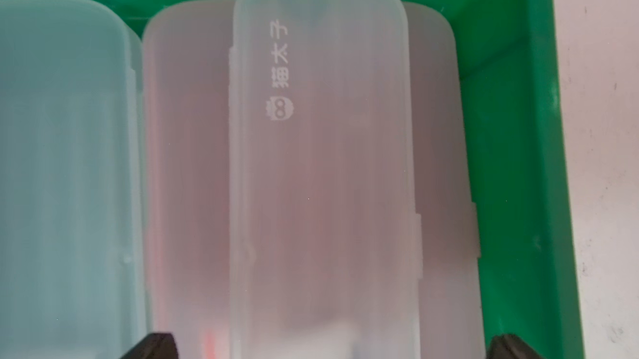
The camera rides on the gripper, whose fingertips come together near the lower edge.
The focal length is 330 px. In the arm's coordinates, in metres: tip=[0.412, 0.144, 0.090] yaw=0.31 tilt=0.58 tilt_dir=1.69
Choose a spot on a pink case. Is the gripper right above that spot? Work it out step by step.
Pink case: at (187, 182)
Spot straight below the gripper: (333, 311)
Gap right in the picture ≈ -0.065 m
Gap up in the picture ≈ 0.050 m
Picture right, in the arm's axes = (cos(yaw), sin(yaw)) = (cos(0.31), sin(0.31)) = (0.952, 0.305)
Picture up, in the arm's axes = (-sin(yaw), cos(yaw)) = (-0.305, 0.952)
Move = gap right × picture right + gap up × picture up = -0.065 × (0.952, 0.305) + 0.050 × (-0.305, 0.952) = (-0.077, 0.028) m
New position = tip + move = (0.412, 0.144) + (-0.077, 0.028) = (0.335, 0.172) m
Distance to move = √((-0.077)² + 0.028²) = 0.082 m
Lined up (within 0.02 m)? 0.082 ≥ 0.02, so no
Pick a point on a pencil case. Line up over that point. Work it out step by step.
Pencil case: at (322, 155)
Spot straight below the gripper: (333, 311)
Gap right in the picture ≈ -0.006 m
Gap up in the picture ≈ 0.061 m
Picture right, in the arm's axes = (cos(yaw), sin(yaw)) = (cos(0.31), sin(0.31)) = (0.952, 0.305)
Picture up, in the arm's axes = (-sin(yaw), cos(yaw)) = (-0.305, 0.952)
Move = gap right × picture right + gap up × picture up = -0.006 × (0.952, 0.305) + 0.061 × (-0.305, 0.952) = (-0.024, 0.056) m
New position = tip + move = (0.412, 0.144) + (-0.024, 0.056) = (0.388, 0.200) m
Distance to move = √((-0.024)² + 0.056²) = 0.061 m
Lined up before moving (within 0.02 m)? 0.061 ≥ 0.02, so no
